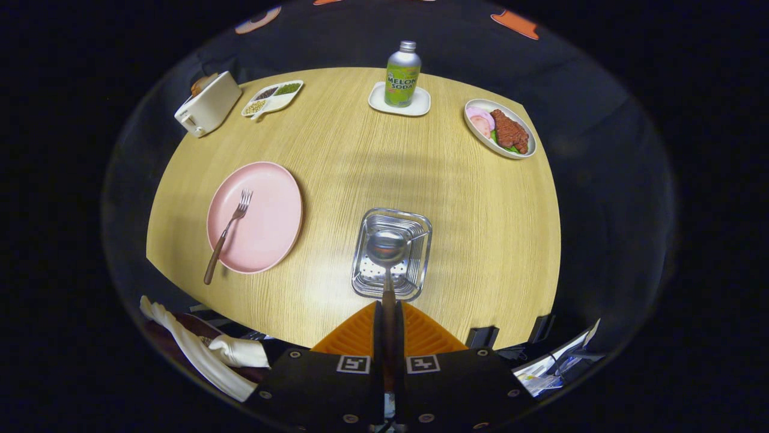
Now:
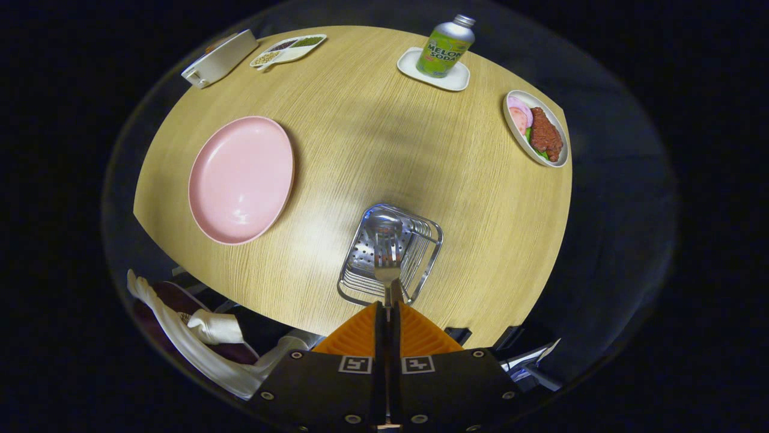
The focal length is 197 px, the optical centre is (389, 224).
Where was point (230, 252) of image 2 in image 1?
[250, 283]
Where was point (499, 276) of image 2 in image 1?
[508, 268]
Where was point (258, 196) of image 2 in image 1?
[272, 229]
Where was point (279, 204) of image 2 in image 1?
[292, 234]
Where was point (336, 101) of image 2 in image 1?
[325, 144]
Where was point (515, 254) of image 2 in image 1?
[516, 244]
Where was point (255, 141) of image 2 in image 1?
[263, 184]
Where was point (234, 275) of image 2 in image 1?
[256, 304]
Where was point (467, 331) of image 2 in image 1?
[494, 328]
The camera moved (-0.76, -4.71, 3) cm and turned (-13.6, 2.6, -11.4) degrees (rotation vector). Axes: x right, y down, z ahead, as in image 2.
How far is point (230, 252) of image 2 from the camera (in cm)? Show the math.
Match in image 1: (250, 283)
Lens distortion: too large to triangulate
Depth ≈ 22.4 cm
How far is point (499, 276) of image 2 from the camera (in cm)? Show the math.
Match in image 1: (508, 268)
Lens distortion: too large to triangulate
Depth ≈ 28.4 cm
